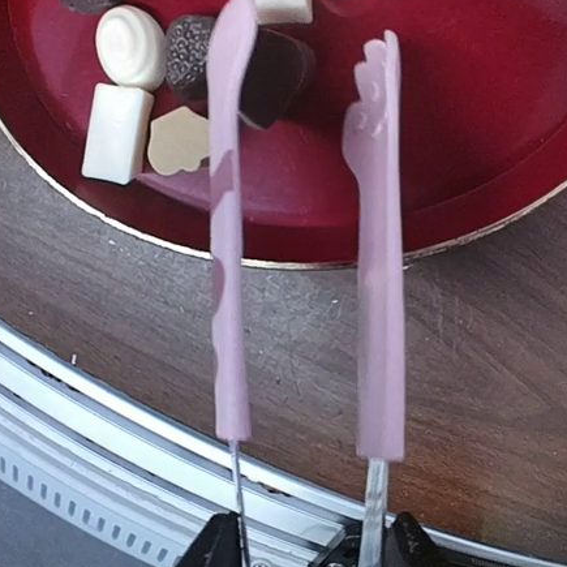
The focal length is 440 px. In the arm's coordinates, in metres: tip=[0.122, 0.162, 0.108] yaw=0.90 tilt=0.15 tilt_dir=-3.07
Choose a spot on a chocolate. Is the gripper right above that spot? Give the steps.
Chocolate: pixel (282, 64)
Where the gripper would land: (334, 351)
Error right in the image: about -0.015 m
Error up in the image: about 0.113 m
Image right, in the arm's axes = (cos(yaw), sin(yaw)) = (cos(0.90), sin(0.90)) = (0.622, 0.783)
Image up, in the arm's axes = (-sin(yaw), cos(yaw)) = (-0.783, 0.622)
Move = error right * image right + error up * image up = -0.015 * (0.622, 0.783) + 0.113 * (-0.783, 0.622) = (-0.098, 0.059) m
Goal = tip + move = (0.122, 0.162) + (-0.098, 0.059) = (0.024, 0.221) m
Length of the move = sqrt((-0.098)^2 + 0.059^2) = 0.114 m
Lined up (within 0.02 m)? 0.114 >= 0.02, so no
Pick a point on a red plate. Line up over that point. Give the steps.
Red plate: pixel (525, 78)
Where the gripper would land: (334, 351)
Error right in the image: about 0.076 m
Error up in the image: about 0.115 m
Image right, in the arm's axes = (cos(yaw), sin(yaw)) = (cos(0.90), sin(0.90)) = (0.622, 0.783)
Image up, in the arm's axes = (-sin(yaw), cos(yaw)) = (-0.783, 0.622)
Move = error right * image right + error up * image up = 0.076 * (0.622, 0.783) + 0.115 * (-0.783, 0.622) = (-0.043, 0.131) m
Goal = tip + move = (0.122, 0.162) + (-0.043, 0.131) = (0.079, 0.293) m
Length of the move = sqrt((-0.043)^2 + 0.131^2) = 0.138 m
Lined up before moving (within 0.02 m)? 0.138 >= 0.02, so no
